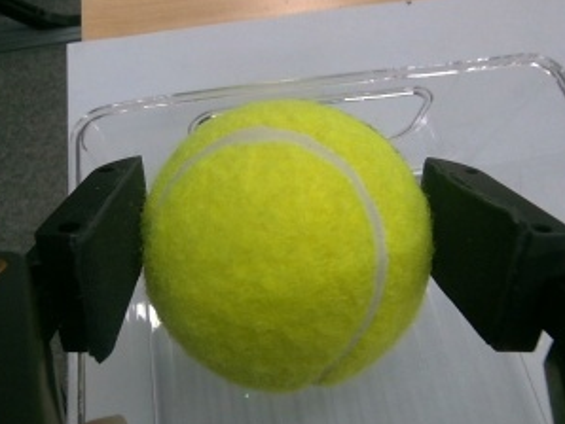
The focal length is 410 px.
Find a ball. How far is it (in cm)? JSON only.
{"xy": [285, 247], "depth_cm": 8.0}
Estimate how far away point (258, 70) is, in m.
0.22
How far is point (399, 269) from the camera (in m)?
0.09
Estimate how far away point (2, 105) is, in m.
1.03
